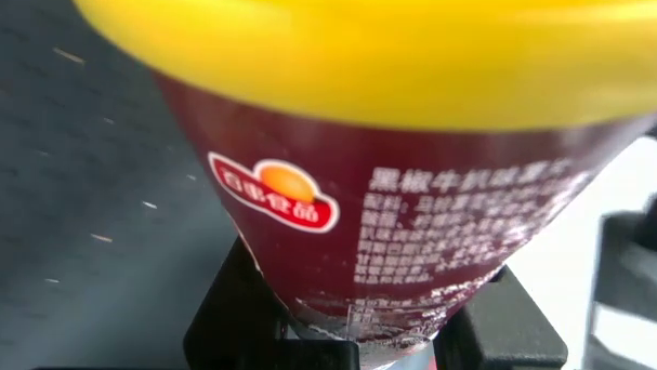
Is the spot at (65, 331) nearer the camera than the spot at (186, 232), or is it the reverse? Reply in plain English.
It looks like the spot at (65, 331) is nearer.

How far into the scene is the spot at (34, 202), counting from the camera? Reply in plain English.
Its depth is about 255 mm.

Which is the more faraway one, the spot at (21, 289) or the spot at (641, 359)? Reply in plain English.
I think the spot at (641, 359).

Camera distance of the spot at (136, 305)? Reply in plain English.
About 298 mm from the camera.

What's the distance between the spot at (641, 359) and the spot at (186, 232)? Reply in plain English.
Roughly 497 mm.

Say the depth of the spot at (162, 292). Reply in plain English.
Close to 309 mm.

